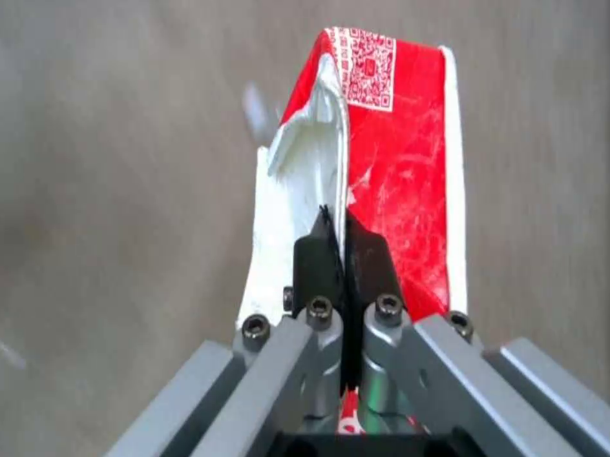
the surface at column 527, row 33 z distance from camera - 55.7 centimetres
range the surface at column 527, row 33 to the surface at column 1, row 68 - 86.7 centimetres
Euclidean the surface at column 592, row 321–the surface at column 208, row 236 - 46.9 centimetres
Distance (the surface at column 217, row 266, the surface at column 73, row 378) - 17.0 centimetres
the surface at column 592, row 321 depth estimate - 37.1 centimetres
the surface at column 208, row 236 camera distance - 39.1 centimetres
